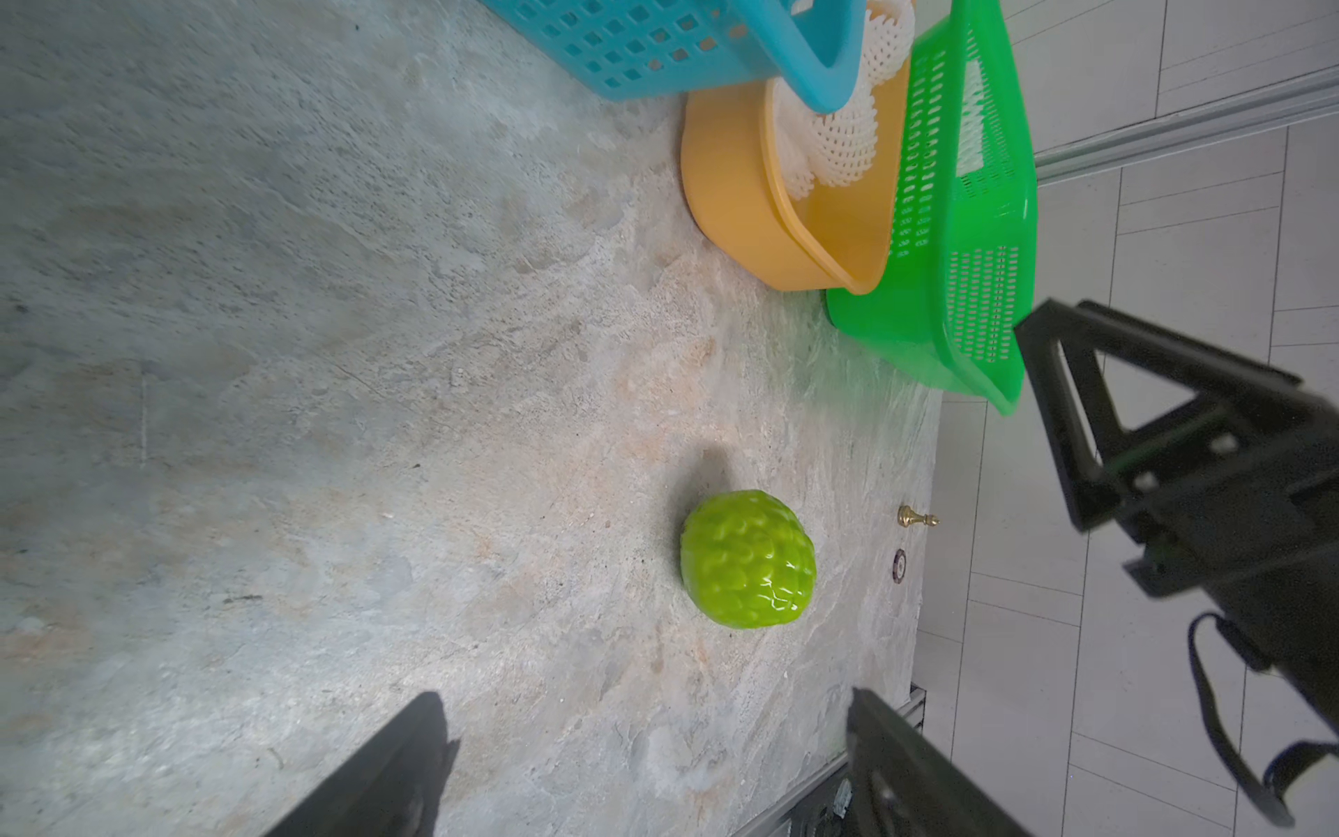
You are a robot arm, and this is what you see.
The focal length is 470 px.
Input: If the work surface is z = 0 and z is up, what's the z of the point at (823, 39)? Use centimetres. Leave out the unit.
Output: 9.6
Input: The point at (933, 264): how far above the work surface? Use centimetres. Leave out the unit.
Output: 9.1
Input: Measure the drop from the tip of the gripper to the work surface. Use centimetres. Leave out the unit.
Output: 11.7
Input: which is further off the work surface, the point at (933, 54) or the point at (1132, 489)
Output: point at (1132, 489)
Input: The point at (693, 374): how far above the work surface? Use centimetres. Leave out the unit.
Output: 0.0
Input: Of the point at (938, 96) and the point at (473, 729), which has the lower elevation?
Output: point at (473, 729)
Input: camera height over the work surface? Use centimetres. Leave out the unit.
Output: 18.1
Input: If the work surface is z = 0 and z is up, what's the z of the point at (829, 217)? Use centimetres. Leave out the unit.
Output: 2.7
